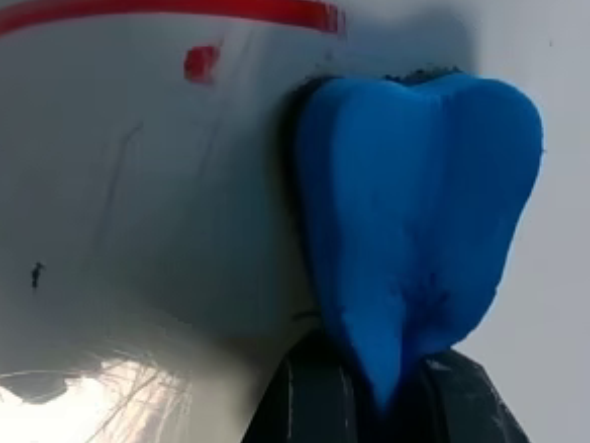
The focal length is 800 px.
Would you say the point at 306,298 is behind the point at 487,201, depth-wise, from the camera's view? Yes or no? Yes.
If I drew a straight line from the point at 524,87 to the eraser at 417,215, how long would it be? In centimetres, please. 3.9 centimetres.
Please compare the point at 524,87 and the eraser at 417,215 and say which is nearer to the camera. The eraser at 417,215.
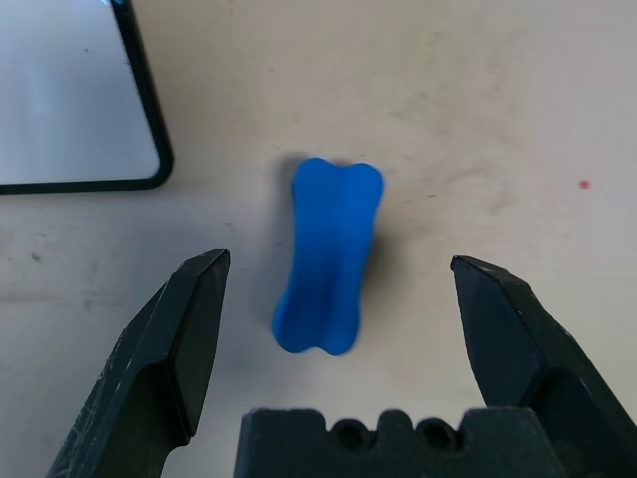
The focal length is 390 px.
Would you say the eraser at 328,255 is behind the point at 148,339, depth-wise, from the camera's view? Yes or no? Yes.
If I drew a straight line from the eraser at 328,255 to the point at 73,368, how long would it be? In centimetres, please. 11.9 centimetres.
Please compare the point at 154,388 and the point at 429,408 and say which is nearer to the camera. The point at 154,388.
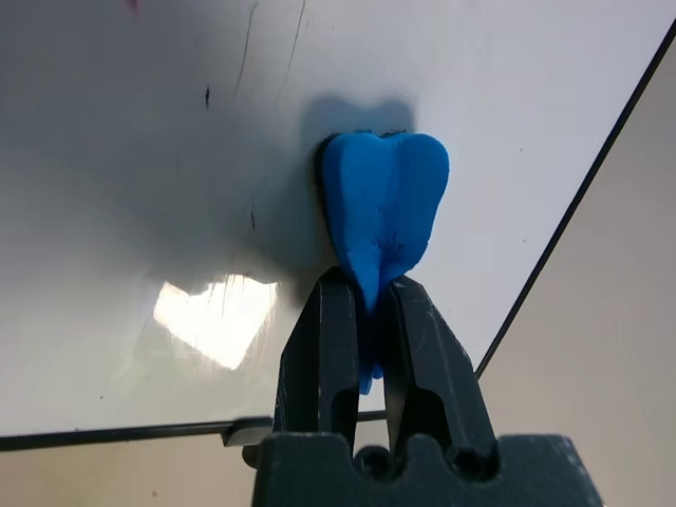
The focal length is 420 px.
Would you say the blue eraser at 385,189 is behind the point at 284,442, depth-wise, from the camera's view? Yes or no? Yes.
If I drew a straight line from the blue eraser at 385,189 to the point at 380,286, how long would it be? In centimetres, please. 2.7 centimetres.
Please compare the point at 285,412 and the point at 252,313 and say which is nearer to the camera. The point at 285,412.
